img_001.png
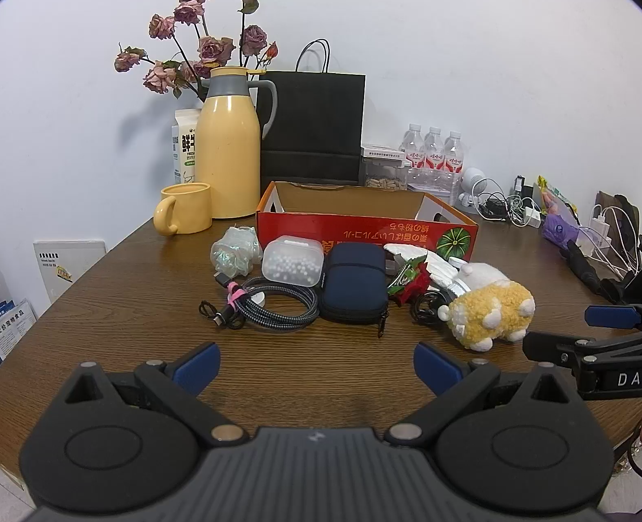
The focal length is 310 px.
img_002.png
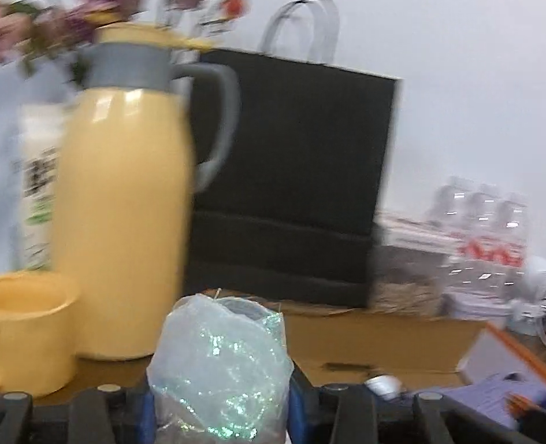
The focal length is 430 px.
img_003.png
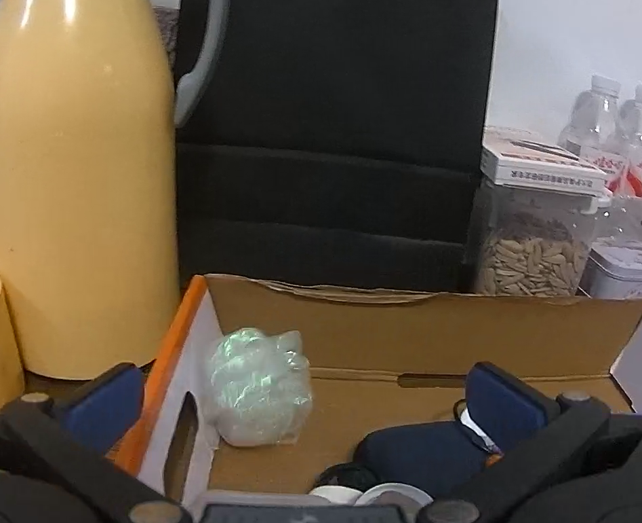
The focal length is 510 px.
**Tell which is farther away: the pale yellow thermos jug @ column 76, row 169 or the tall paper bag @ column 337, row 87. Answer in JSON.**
{"answer": "tall paper bag"}

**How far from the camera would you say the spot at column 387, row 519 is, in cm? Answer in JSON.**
{"answer_cm": 6.0}

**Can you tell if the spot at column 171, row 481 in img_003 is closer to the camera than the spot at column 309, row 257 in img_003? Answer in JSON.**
{"answer": true}

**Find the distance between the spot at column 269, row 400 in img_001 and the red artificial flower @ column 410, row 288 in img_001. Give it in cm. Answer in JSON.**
{"answer_cm": 19.6}

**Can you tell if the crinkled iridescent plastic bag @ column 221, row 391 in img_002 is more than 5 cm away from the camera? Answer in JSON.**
{"answer": true}

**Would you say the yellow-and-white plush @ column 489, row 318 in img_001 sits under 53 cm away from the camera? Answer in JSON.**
{"answer": true}

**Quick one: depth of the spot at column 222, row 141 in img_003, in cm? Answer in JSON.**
{"answer_cm": 39.7}

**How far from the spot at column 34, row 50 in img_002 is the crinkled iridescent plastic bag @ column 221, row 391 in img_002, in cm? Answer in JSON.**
{"answer_cm": 44.6}

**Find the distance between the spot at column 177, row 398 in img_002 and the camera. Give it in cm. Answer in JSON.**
{"answer_cm": 11.3}

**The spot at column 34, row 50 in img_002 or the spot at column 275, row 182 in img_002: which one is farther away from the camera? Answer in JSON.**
{"answer": "spot at column 275, row 182 in img_002"}

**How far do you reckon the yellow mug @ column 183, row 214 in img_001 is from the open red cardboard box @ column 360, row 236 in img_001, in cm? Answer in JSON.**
{"answer_cm": 30.5}

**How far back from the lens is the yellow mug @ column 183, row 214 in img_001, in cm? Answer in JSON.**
{"answer_cm": 49.0}

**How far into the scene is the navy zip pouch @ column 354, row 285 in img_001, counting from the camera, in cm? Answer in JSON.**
{"answer_cm": 31.8}

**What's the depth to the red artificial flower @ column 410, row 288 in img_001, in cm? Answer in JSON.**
{"answer_cm": 32.7}

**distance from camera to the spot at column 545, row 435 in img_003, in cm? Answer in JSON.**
{"answer_cm": 8.1}

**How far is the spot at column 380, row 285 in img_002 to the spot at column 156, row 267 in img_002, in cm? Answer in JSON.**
{"answer_cm": 29.5}

